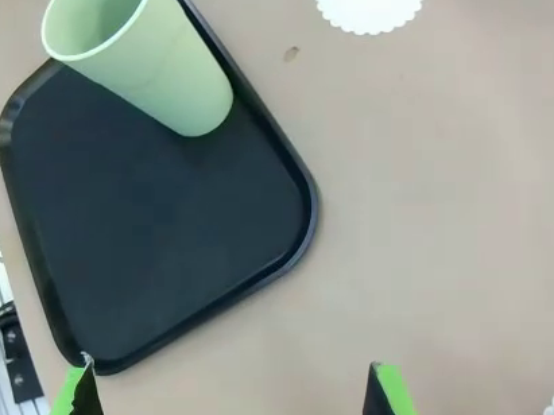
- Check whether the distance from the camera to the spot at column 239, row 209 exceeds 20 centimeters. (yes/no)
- Yes
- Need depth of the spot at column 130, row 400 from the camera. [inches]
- 14.7 inches
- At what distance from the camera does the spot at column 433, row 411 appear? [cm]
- 30.8 centimeters
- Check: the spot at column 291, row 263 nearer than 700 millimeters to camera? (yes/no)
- Yes
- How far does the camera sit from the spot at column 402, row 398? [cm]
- 12.0 centimeters
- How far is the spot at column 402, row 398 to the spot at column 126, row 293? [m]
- 0.318 meters
